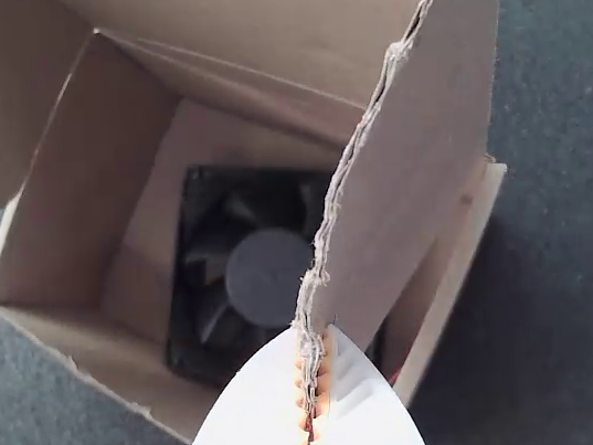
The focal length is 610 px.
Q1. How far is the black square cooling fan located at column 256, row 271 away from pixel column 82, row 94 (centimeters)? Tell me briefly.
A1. Somewhere around 10.8 cm.

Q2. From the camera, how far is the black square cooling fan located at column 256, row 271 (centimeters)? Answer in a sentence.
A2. The depth is 25.3 cm.

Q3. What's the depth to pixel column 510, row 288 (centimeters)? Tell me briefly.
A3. 25.6 cm from the camera.

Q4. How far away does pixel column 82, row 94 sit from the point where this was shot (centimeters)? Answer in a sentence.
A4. I'd estimate 24.3 cm.

